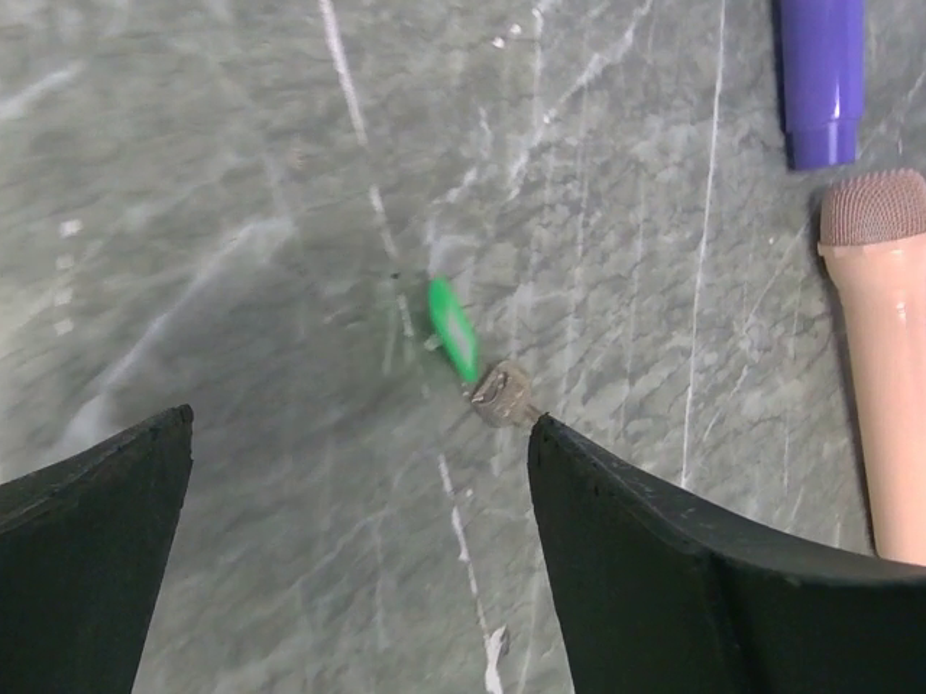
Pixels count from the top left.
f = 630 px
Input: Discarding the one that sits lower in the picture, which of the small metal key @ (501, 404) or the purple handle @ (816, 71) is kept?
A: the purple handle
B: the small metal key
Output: A: the purple handle
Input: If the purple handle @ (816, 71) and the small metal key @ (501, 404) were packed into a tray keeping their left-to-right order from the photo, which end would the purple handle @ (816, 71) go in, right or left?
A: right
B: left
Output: A: right
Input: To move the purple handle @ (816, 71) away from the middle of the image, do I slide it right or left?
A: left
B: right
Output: B: right
